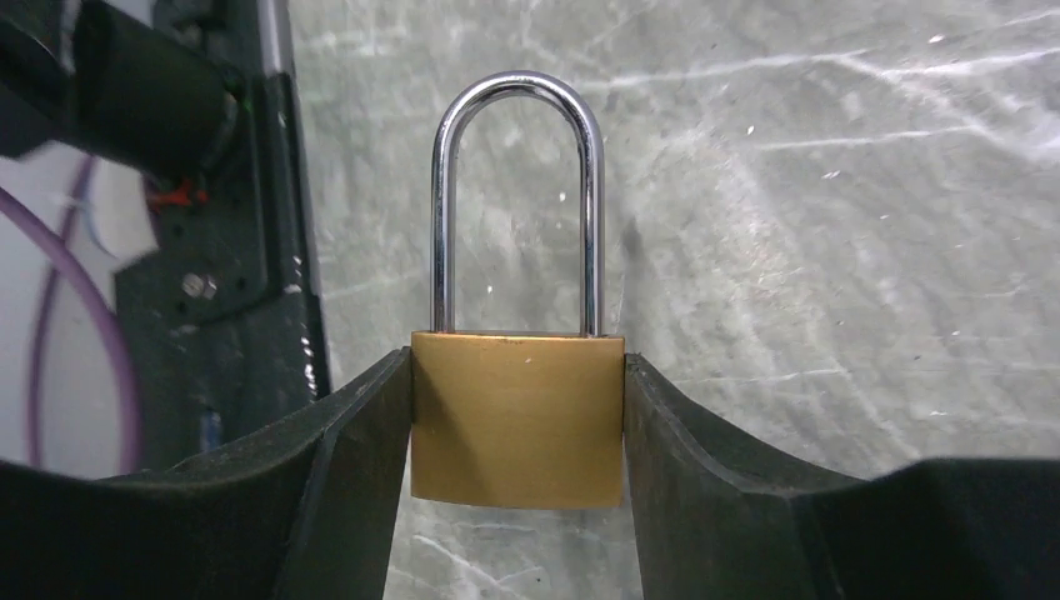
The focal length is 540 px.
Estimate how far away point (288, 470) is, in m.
0.070
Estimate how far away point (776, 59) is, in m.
0.181
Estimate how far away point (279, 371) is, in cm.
24.1
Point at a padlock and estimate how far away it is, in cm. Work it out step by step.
Position in the image: (516, 393)
Edge pixels: (518, 71), (518, 506)
Size in pixels = 506 - 71 = 435 px
Physical size ≈ 11.3 cm
Depth = focal length × physical size / size in pixels = 540 × 11.3 / 435 = 14.0 cm
